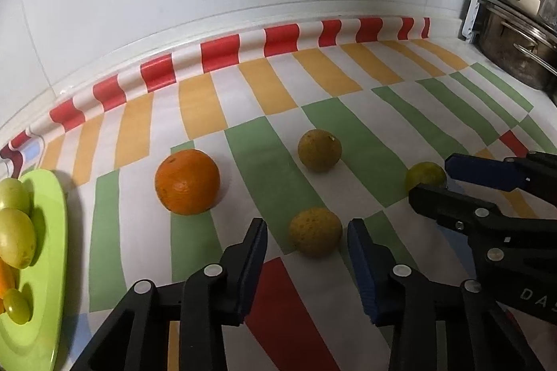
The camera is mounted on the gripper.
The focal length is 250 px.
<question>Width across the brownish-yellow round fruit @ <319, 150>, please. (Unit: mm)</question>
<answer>around 29 millimetres</answer>
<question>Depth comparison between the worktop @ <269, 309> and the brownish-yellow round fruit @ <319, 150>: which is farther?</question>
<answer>the brownish-yellow round fruit</answer>
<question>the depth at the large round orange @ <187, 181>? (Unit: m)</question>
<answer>around 0.123 metres</answer>
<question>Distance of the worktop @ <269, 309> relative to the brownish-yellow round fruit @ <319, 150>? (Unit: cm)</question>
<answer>around 9.9 centimetres</answer>
